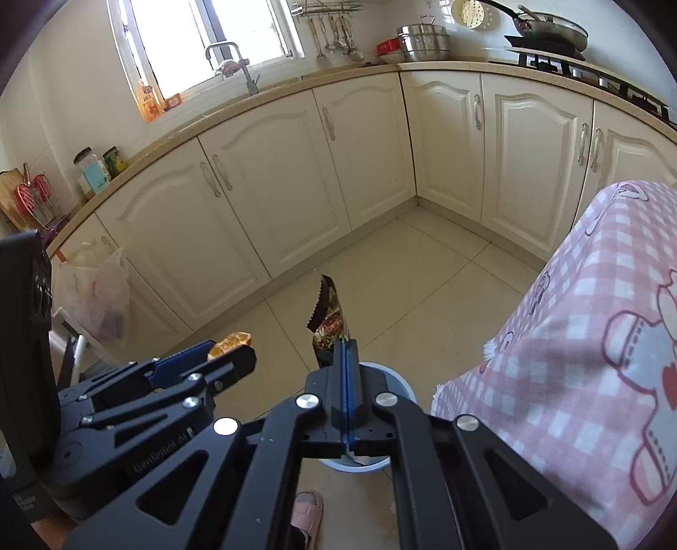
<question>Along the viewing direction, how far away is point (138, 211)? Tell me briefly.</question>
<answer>I'd estimate 626 mm.</answer>
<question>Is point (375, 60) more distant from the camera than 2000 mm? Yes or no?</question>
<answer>no</answer>
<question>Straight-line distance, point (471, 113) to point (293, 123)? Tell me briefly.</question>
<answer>About 640 mm apart.</answer>
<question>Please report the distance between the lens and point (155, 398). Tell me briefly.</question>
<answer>That's 79 mm.</answer>
